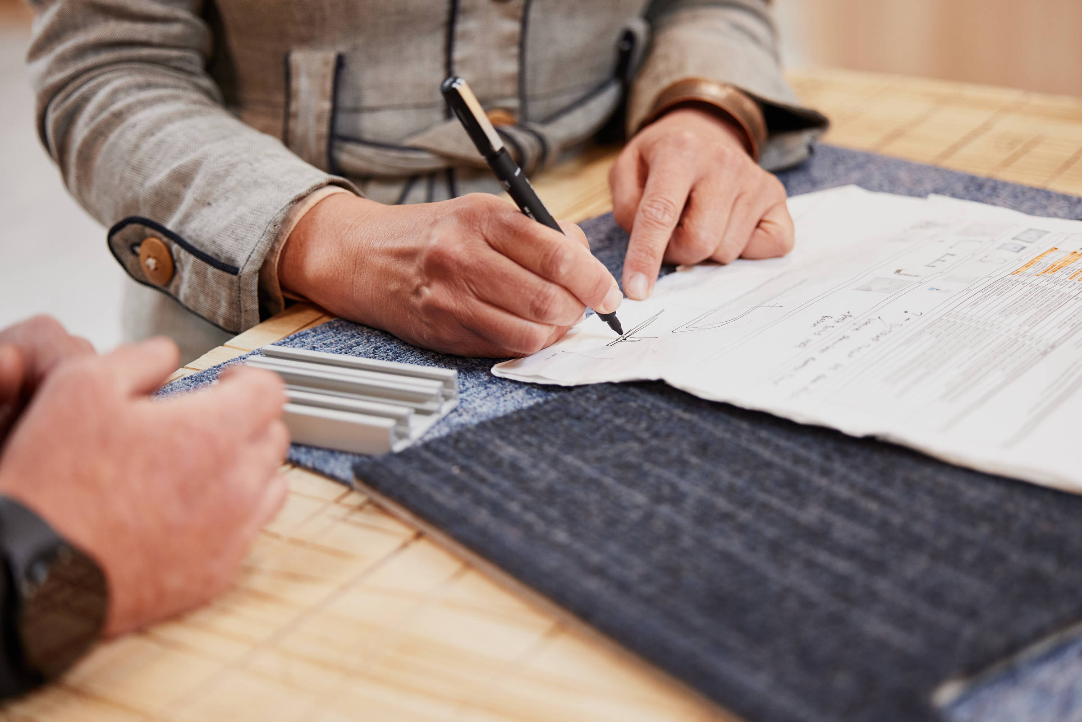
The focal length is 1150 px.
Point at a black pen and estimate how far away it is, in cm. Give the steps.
Pixel: (502, 161)
Opposite edges: (446, 81), (621, 335)
Apparent size = √((621 − 446)² + (335 − 81)²) = 308 px
True size ≈ 13.3 cm
Distance = focal length × true size / apparent size = 1150 × 13.3 / 308 = 49.7 cm
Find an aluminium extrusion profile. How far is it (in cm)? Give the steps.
Pixel: (358, 400)
Opposite edges: (246, 363), (449, 410)
Apparent size = √((449 − 246)² + (410 − 363)²) = 208 px
True size ≈ 8.1 cm
Distance = focal length × true size / apparent size = 1150 × 8.1 / 208 = 44.8 cm
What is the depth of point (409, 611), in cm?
37.6
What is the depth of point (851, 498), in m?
0.395
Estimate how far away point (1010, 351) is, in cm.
45.6
